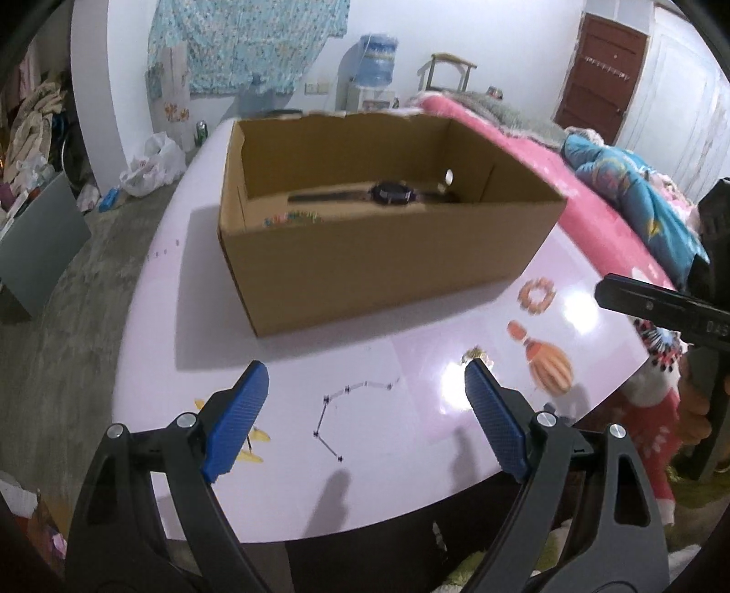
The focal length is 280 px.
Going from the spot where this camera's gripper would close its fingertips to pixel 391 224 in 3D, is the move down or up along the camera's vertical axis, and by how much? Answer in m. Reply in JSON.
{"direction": "up", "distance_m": 0.074}

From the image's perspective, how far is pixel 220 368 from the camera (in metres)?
0.191

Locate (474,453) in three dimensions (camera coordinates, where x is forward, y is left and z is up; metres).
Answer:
(0.174, -0.081, -0.122)

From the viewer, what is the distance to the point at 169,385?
0.566 ft

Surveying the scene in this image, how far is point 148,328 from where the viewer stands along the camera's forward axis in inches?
7.81

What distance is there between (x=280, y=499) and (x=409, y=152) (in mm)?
412

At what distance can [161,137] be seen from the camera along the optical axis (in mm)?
1128

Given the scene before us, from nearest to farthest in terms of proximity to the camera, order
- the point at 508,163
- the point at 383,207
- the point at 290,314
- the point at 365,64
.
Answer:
the point at 290,314 < the point at 508,163 < the point at 383,207 < the point at 365,64

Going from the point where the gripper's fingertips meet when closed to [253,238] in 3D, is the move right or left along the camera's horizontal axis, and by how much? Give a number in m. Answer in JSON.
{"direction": "left", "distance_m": 0.059}

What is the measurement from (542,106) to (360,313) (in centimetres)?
315.6

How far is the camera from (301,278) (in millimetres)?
175

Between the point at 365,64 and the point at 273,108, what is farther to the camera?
the point at 273,108

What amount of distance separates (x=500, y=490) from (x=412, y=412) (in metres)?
0.099

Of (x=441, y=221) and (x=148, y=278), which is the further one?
(x=148, y=278)

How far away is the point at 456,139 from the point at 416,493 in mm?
407

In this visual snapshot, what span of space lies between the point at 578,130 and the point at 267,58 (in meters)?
1.799

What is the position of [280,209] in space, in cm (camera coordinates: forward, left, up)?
(31.7, 10.4, 9.8)

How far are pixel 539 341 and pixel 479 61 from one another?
244.3 centimetres

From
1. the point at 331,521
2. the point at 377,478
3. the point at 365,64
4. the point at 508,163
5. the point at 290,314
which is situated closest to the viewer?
the point at 331,521

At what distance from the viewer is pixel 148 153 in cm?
108.6

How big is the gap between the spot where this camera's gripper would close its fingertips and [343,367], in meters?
0.084

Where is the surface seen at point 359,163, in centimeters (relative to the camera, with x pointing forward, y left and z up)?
(34.6, 1.0, 16.9)

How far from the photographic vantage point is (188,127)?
51.17 inches

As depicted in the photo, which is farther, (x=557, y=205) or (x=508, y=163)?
(x=508, y=163)

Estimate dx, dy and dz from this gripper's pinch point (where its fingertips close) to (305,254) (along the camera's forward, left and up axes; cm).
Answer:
(2.8, 3.5, 5.5)

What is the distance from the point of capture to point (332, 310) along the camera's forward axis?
8.53 inches

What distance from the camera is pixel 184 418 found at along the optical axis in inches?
2.60
